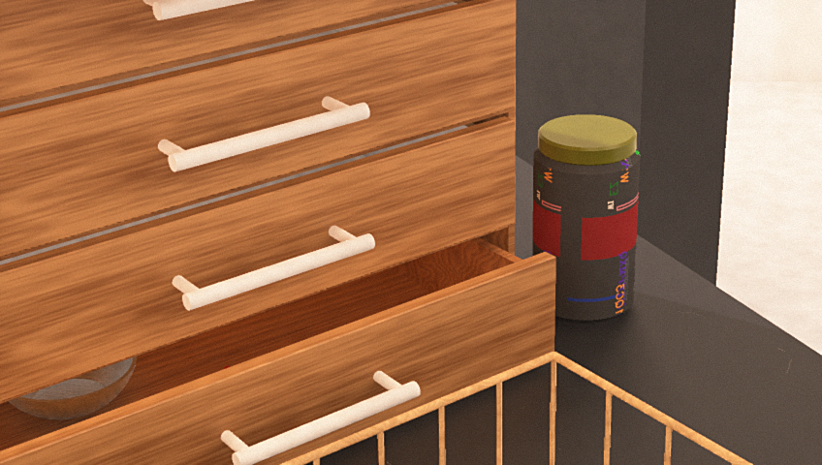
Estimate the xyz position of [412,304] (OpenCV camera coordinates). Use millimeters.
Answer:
(1, 50, 1018)

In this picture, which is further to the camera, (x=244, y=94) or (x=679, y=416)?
(x=679, y=416)

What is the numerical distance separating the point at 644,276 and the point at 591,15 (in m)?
1.246

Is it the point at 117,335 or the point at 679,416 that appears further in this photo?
the point at 679,416

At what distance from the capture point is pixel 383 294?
1.212 metres

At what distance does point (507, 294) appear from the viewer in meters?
1.064

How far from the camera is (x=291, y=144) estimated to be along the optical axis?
0.962 m

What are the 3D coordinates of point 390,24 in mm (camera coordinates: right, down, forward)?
(-14, -139, 982)

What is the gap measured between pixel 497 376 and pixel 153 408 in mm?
214

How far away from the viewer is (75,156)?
870 millimetres

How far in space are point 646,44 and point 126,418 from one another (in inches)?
61.74

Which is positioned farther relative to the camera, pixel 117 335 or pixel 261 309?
pixel 261 309

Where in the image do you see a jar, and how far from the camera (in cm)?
[587,213], 113.2 cm

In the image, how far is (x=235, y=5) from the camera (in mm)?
902

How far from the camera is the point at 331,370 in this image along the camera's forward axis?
98.5 cm

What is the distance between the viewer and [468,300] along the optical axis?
1.042m

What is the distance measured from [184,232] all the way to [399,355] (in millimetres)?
182

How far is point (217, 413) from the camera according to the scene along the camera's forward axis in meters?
0.937
